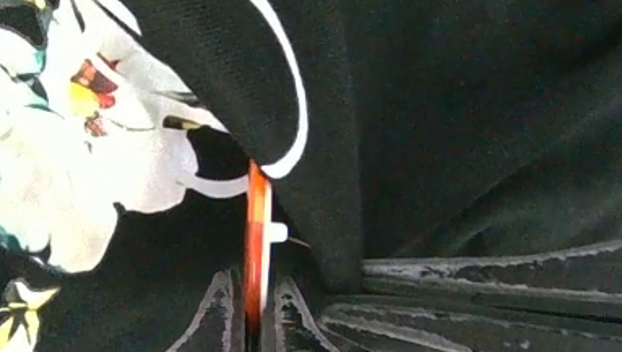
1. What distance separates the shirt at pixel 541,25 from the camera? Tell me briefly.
Approximately 17.5cm.
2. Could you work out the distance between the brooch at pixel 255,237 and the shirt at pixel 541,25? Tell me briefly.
Just about 9.5cm.
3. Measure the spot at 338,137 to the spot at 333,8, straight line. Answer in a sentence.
It's about 2.3cm.
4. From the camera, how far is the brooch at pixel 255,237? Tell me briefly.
Roughly 12.7cm from the viewpoint.
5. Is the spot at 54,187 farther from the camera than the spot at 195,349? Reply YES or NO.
YES.
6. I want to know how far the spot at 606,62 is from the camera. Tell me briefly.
Roughly 18.6cm from the viewpoint.
